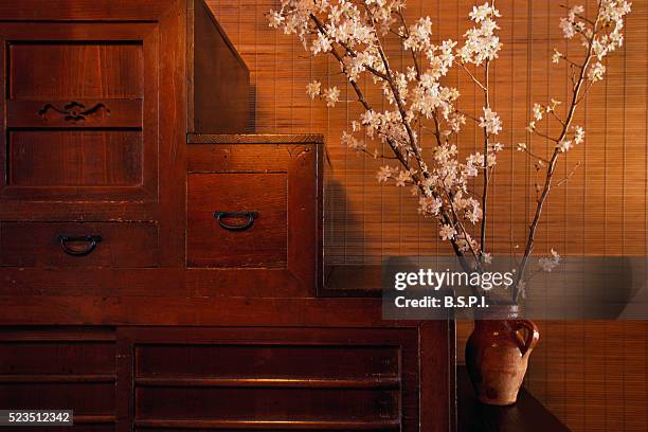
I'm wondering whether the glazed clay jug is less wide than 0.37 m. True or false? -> True
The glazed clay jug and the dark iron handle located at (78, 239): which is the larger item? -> The glazed clay jug
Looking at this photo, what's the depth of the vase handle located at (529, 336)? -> Approximately 2.03 m
